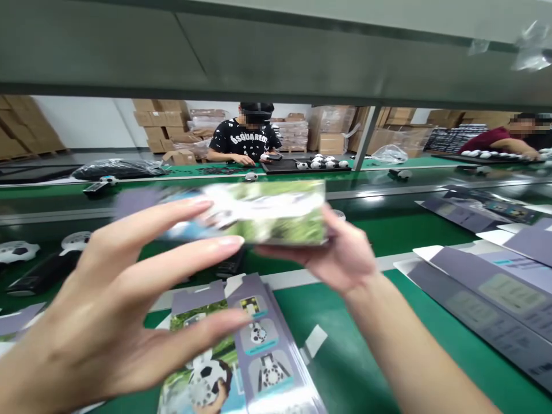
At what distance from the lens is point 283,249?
205 millimetres

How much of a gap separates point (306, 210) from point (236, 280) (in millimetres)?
250

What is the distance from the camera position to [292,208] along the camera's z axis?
166mm

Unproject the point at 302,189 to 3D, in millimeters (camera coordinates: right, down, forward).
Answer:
(25, -21, 166)

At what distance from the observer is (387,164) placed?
4.488ft

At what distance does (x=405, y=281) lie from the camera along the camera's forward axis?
36.3 cm

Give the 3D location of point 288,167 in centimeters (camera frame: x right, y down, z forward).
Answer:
(8.6, -36.2, 121.6)

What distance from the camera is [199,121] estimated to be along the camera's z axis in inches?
216.11

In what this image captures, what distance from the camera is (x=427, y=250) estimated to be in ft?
1.12

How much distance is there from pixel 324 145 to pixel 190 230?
19.942ft

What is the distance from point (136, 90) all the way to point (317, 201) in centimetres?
144.9

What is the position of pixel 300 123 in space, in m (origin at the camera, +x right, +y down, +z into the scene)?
(0.714, -3.196, 5.104)

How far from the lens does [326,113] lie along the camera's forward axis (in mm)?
5164

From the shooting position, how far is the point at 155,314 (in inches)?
10.73

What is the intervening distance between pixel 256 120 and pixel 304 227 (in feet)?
4.15

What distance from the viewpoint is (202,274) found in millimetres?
356
